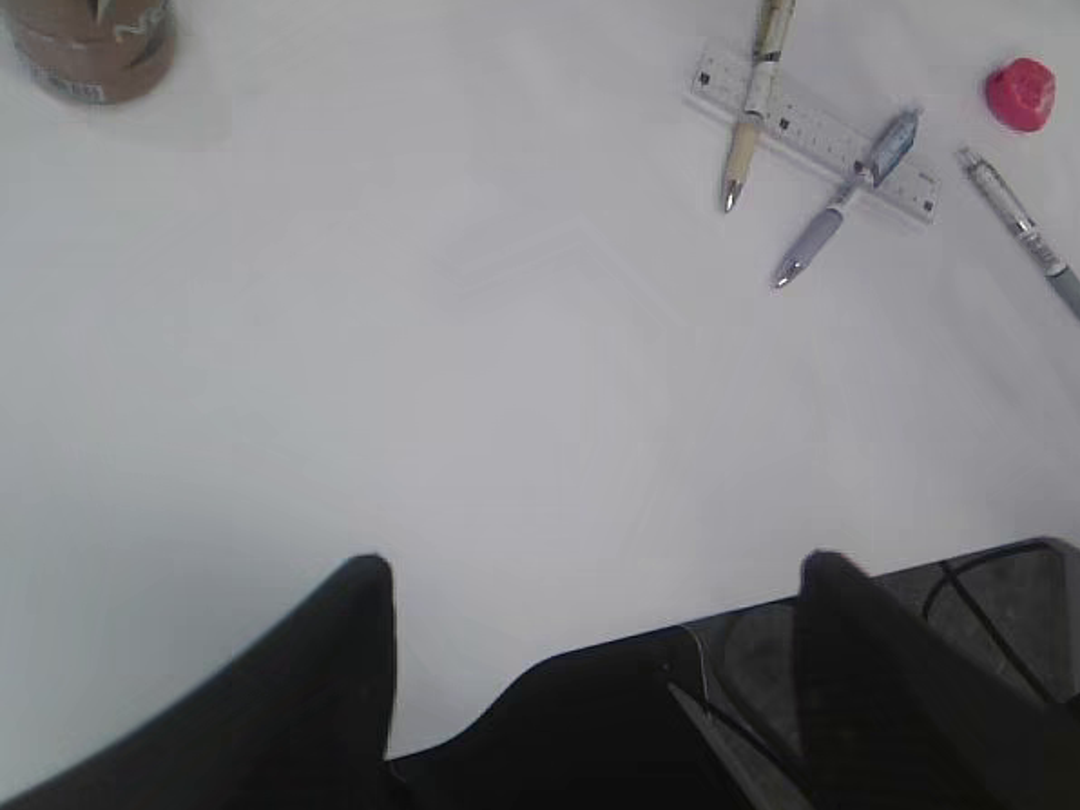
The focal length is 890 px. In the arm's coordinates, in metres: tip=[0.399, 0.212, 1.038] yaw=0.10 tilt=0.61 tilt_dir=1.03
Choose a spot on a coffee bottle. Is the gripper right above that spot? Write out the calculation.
Coffee bottle: at (95, 37)
Spot straight below the gripper: (333, 520)
Error right in the picture ≈ -0.091 m
Error up in the picture ≈ 0.164 m
Picture right, in the arm's axes = (cos(yaw), sin(yaw)) = (cos(0.10), sin(0.10)) = (0.995, 0.100)
Picture up, in the arm's axes = (-sin(yaw), cos(yaw)) = (-0.100, 0.995)
Move = error right × picture right + error up × picture up = -0.091 × (0.995, 0.100) + 0.164 × (-0.100, 0.995) = (-0.107, 0.154) m
New position = tip + move = (0.399, 0.212) + (-0.107, 0.154) = (0.292, 0.366) m
Length of the move = √((-0.107)² + 0.154²) = 0.188 m
Lined up (within 0.02 m)? 0.188 ≥ 0.02, so no
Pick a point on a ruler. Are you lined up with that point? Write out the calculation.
Ruler: at (803, 127)
Spot straight below the gripper: (333, 520)
Error right in the picture ≈ 0.244 m
Error up in the picture ≈ 0.213 m
Picture right, in the arm's axes = (cos(yaw), sin(yaw)) = (cos(0.10), sin(0.10)) = (0.995, 0.100)
Picture up, in the arm's axes = (-sin(yaw), cos(yaw)) = (-0.100, 0.995)
Move = error right × picture right + error up × picture up = 0.244 × (0.995, 0.100) + 0.213 × (-0.100, 0.995) = (0.221, 0.236) m
New position = tip + move = (0.399, 0.212) + (0.221, 0.236) = (0.620, 0.448) m
Length of the move = √(0.221² + 0.236²) = 0.323 m
Lined up (within 0.02 m)? 0.323 ≥ 0.02, so no
